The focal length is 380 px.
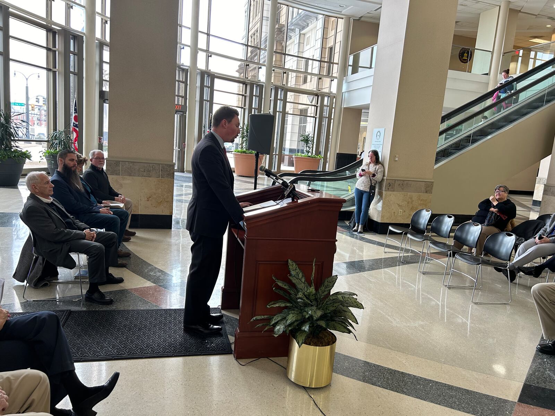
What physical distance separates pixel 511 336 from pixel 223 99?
14219 millimetres

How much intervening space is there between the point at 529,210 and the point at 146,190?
11468 mm

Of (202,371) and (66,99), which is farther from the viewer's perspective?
(66,99)

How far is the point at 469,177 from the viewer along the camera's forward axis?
8711 millimetres

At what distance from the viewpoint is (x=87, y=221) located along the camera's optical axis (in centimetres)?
437

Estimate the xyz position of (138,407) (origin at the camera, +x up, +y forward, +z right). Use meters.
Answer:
(-1.12, 2.17, -0.78)

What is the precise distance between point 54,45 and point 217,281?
10.4m

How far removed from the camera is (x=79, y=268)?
11.9 feet

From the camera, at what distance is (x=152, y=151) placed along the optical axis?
6023 millimetres

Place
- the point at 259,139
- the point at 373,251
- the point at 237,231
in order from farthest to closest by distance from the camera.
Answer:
the point at 373,251, the point at 259,139, the point at 237,231

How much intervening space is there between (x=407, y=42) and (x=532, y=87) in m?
4.22

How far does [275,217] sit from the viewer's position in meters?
2.59

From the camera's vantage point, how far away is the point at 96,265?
11.1 ft

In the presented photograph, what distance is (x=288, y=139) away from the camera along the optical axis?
18.1 metres

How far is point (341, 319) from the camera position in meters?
2.54

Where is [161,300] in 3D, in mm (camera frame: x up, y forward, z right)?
(-879, 3654, -1107)

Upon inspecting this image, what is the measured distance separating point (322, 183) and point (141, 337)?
6.19 metres

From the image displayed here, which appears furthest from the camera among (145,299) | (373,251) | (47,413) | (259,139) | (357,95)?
(357,95)

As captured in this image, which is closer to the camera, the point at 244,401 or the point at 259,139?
the point at 244,401

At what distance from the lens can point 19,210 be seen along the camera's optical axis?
256 inches

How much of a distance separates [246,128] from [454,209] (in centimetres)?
913

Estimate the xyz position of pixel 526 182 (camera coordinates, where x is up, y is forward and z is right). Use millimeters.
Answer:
(1130, 17031, 11048)

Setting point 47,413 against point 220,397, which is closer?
point 47,413
